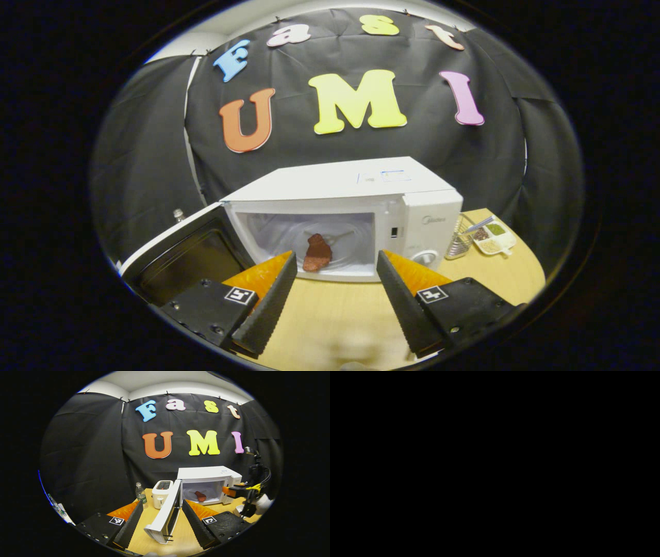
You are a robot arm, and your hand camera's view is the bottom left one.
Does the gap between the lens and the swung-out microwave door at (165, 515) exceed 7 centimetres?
Yes.
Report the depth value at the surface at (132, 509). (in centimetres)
10.3
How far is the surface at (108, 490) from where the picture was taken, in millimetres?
642
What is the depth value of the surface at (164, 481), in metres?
0.598
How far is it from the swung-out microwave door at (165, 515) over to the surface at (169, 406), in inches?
41.3
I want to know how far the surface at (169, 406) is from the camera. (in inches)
28.1
